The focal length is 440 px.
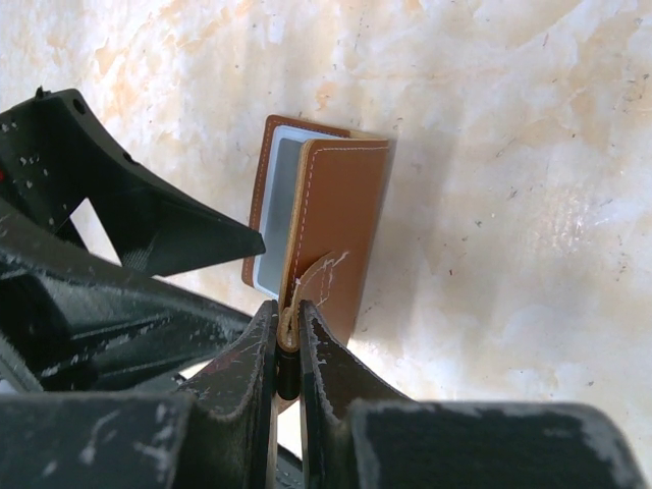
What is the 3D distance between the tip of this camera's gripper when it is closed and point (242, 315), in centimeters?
2.9

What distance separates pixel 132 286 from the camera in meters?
0.15

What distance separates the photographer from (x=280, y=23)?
24.9 cm

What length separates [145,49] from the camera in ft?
1.11

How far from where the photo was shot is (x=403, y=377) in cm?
21.4

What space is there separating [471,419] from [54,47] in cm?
55.8

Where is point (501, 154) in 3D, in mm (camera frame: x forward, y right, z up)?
(180, 70, 36)

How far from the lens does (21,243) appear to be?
0.431 ft

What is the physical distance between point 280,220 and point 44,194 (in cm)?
11.6

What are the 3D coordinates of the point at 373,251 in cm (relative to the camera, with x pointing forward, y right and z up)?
(22.0, 2.3, -0.3)

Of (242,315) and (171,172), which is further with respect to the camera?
(171,172)

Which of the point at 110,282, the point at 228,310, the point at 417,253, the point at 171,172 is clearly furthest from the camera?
the point at 171,172

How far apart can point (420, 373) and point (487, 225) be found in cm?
7.6

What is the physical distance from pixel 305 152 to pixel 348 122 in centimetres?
9.5

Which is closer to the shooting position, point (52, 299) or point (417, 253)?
point (52, 299)

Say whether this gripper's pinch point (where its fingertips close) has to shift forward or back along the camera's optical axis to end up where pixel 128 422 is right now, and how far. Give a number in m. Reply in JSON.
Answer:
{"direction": "back", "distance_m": 0.117}

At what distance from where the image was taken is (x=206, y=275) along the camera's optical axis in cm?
30.7

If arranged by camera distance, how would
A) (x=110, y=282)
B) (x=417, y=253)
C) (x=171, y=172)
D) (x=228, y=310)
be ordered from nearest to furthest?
(x=110, y=282) → (x=228, y=310) → (x=417, y=253) → (x=171, y=172)

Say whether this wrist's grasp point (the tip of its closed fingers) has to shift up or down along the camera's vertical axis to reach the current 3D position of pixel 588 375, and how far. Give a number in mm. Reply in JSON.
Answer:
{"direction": "down", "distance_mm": 27}

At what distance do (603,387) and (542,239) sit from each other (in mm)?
57

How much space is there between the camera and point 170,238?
0.730 ft

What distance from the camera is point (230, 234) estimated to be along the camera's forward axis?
22.4 cm

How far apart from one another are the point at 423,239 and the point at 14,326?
16.3cm

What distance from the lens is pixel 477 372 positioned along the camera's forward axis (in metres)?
0.19

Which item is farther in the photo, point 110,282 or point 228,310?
point 228,310

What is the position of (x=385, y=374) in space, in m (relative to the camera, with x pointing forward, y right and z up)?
(0.220, 0.029, -0.065)

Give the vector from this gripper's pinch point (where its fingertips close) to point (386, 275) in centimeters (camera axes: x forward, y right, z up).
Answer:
(6.8, 4.1, 0.6)
